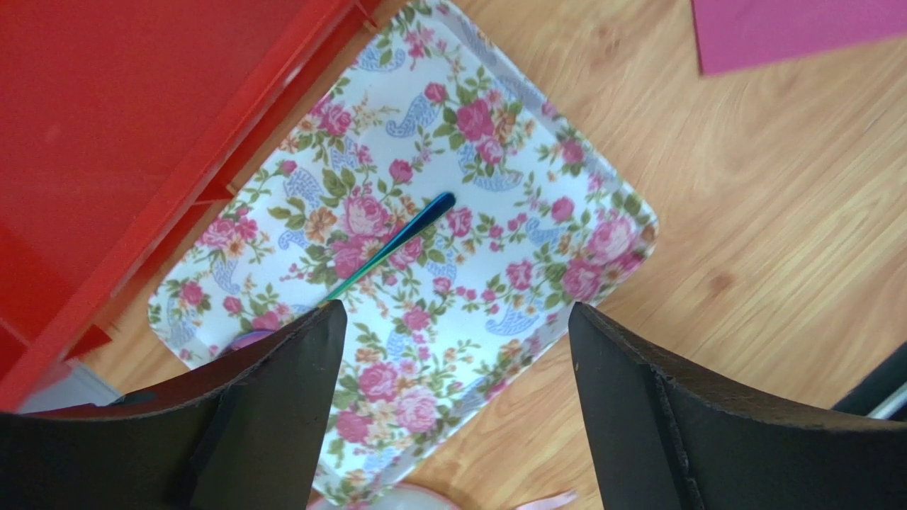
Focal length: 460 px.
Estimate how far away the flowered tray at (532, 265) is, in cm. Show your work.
Real size ~ 21.6 cm
Edges: (282, 143), (509, 383)
Size in the image = sqrt((509 - 282)**2 + (383 - 143)**2) = 330 px
Depth = focal length * real size / size in the image = 460 * 21.6 / 330 = 30.1 cm
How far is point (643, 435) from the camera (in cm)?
9.1
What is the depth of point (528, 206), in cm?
29.9
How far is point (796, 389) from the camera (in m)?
0.308
